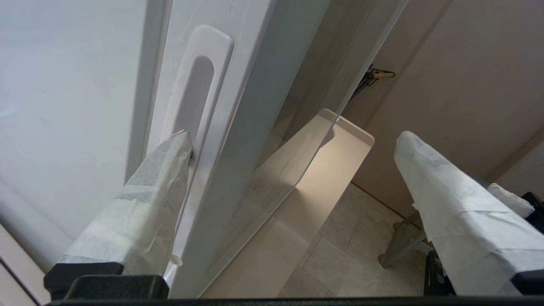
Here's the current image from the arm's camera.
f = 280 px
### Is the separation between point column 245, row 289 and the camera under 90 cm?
Yes

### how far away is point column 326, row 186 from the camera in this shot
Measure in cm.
61.6 cm

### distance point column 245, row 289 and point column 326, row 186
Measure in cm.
31.5 cm

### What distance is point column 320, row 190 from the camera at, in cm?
59.9 cm

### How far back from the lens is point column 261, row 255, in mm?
419 mm

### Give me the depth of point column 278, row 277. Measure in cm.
40.2 cm

